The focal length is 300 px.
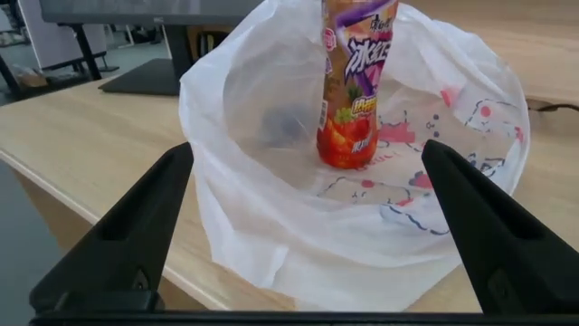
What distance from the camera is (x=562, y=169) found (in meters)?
0.300

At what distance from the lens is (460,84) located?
32.1 centimetres

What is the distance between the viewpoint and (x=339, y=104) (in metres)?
0.280

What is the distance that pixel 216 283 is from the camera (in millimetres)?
209

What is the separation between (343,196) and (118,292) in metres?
0.227

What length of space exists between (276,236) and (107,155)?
0.273m

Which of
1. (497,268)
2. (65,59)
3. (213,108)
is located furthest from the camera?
(65,59)

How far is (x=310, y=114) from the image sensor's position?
367 mm

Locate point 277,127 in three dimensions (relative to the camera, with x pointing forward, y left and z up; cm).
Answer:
(34.1, 1.1, 4.3)

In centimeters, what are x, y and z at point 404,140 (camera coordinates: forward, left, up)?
(35.4, -14.2, 2.8)

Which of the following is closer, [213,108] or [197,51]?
[213,108]

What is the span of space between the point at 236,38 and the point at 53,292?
20.5 cm

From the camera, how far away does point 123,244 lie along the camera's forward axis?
7.3cm

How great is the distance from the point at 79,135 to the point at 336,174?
0.355 meters

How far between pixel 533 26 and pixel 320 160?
0.374m

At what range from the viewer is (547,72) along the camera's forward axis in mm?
427

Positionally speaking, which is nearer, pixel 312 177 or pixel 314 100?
pixel 312 177

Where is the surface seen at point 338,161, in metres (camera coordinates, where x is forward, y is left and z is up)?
(0.308, -0.054, 0.003)

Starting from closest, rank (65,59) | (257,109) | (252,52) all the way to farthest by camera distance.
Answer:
(252,52)
(257,109)
(65,59)

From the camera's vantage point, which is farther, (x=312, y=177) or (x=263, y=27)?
(x=312, y=177)

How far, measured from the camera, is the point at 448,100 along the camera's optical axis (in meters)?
0.335

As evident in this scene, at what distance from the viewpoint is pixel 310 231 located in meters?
0.206

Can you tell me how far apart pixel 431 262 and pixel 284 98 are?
9.30 inches
